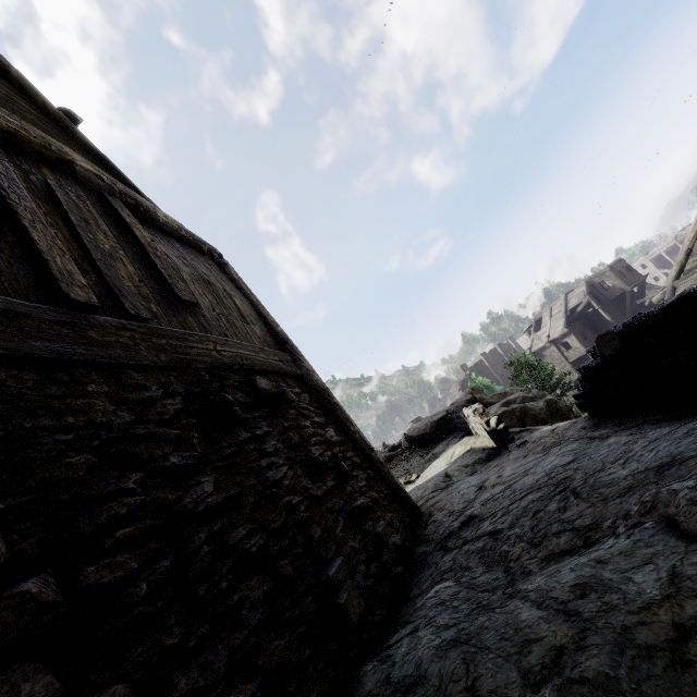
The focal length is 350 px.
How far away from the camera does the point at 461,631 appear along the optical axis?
5.79ft

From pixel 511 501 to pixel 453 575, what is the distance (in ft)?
3.09

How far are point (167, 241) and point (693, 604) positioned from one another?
17.5 feet

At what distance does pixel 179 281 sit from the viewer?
11.8 feet

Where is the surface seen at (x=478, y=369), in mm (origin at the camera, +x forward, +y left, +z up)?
(50781, -18964, -3094)

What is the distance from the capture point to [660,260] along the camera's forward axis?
58688mm

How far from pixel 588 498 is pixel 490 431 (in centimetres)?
359

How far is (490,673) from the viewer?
1406mm

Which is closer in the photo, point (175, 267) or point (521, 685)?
point (521, 685)

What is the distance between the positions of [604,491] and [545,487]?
668mm

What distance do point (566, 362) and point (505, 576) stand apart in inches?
1584

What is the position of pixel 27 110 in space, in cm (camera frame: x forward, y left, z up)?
(389, 358, 266)

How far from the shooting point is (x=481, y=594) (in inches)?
81.1

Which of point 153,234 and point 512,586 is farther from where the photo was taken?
point 153,234

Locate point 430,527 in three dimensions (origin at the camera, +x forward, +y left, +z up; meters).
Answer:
(4.14, -0.98, -2.13)

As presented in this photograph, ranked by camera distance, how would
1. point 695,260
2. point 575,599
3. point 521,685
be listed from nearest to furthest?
point 521,685 → point 575,599 → point 695,260

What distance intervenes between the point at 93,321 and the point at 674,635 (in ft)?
10.5

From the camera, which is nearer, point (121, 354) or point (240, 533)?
point (240, 533)

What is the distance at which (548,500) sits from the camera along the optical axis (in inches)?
113

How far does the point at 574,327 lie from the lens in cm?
3569

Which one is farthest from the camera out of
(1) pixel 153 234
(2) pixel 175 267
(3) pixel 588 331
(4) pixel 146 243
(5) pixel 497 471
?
(3) pixel 588 331

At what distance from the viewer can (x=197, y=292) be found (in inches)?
159

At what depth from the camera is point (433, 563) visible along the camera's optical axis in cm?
331
